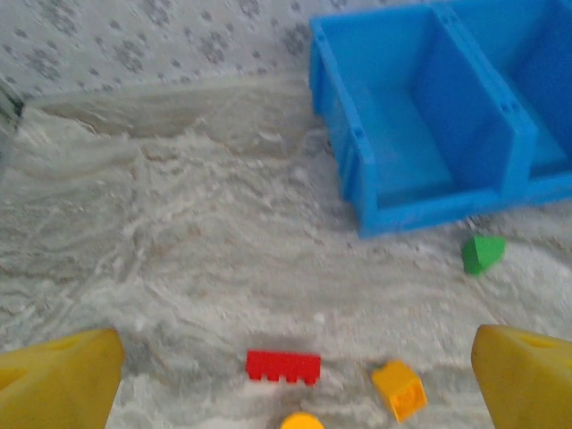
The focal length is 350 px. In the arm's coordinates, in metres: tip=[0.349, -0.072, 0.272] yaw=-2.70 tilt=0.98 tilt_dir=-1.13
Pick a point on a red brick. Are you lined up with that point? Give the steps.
Red brick: pixel (283, 366)
Spot straight below the gripper: (296, 398)
Gap right in the image ≈ -0.011 m
Gap up in the image ≈ 0.023 m
Image right, in the arm's axes = (cos(yaw), sin(yaw)) = (cos(-2.70), sin(-2.70)) = (-0.904, -0.427)
Image up, in the arm's axes = (-sin(yaw), cos(yaw)) = (0.427, -0.904)
Move = gap right × image right + gap up × image up = -0.011 × (-0.904, -0.427) + 0.023 × (0.427, -0.904) = (0.020, -0.016) m
Target = tip + move = (0.349, -0.072) + (0.020, -0.016) = (0.369, -0.088) m
Length of the move = √(0.020² + (-0.016)²) = 0.026 m
Lined up (within 0.02 m)? 0.026 ≥ 0.02, so no
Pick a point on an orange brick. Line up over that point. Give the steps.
Orange brick: pixel (399, 390)
Spot straight below the gripper: (296, 398)
Gap right in the image ≈ 0.084 m
Gap up in the image ≈ 0.005 m
Image right, in the arm's axes = (cos(yaw), sin(yaw)) = (cos(-2.70), sin(-2.70)) = (-0.904, -0.427)
Image up, in the arm's axes = (-sin(yaw), cos(yaw)) = (0.427, -0.904)
Move = gap right × image right + gap up × image up = 0.084 × (-0.904, -0.427) + 0.005 × (0.427, -0.904) = (-0.074, -0.040) m
Target = tip + move = (0.349, -0.072) + (-0.074, -0.040) = (0.275, -0.112) m
Length of the move = √((-0.074)² + (-0.040)²) = 0.084 m
Lined up before moving (within 0.02 m)? 0.084 ≥ 0.02, so no
